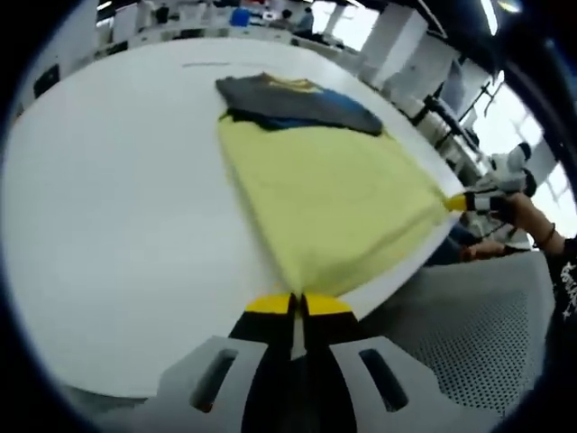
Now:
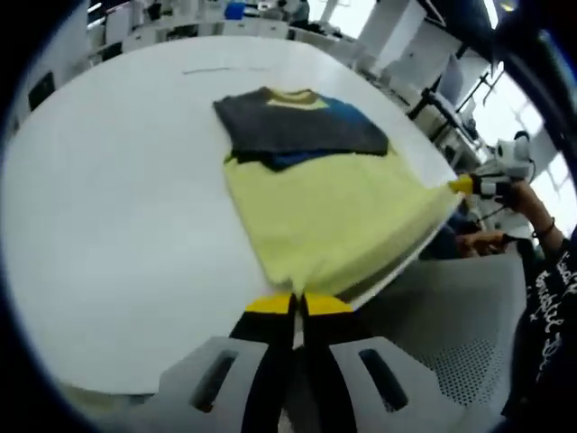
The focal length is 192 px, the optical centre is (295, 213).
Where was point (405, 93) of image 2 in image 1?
[406, 105]
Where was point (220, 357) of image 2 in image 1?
on the gripper
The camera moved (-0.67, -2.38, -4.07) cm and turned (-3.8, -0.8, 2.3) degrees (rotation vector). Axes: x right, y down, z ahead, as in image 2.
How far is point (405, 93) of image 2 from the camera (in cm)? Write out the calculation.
In image 1: (406, 105)
Lens distortion: too large to triangulate
Depth by eye ≈ 304.6 cm
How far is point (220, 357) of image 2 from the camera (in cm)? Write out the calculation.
In image 1: it moves with the camera, so can't triangulate
Depth by eye ≈ 5.1 cm
